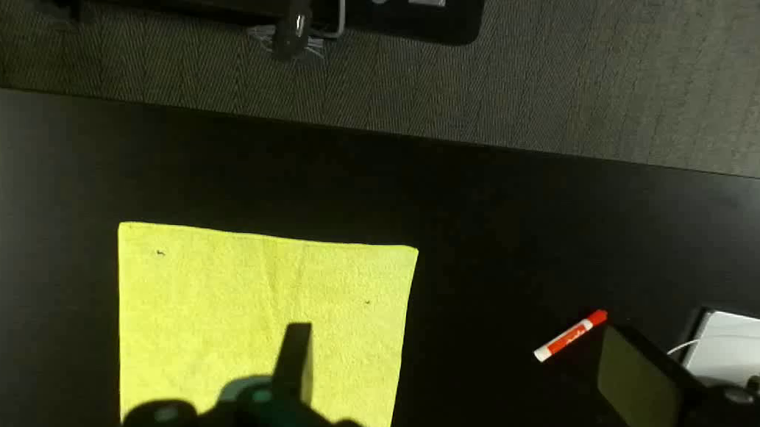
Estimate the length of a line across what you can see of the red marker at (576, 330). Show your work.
Actual size ≈ 12.3 cm
Opposite edges: (536, 357), (606, 312)
Size in the image = √((606 - 536)² + (357 - 312)²) = 83 px
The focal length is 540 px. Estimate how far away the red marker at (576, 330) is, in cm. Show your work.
Distance from the camera = focal length × actual size / size in the image = 540 × 12.3 / 83 = 80.0 cm
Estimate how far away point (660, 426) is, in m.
0.130
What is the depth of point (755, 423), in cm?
10.6
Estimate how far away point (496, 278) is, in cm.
74.1
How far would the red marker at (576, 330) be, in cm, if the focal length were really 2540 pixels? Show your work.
Distance from the camera = focal length × actual size / size in the image = 2540 × 12.3 / 83 = 376.4 cm
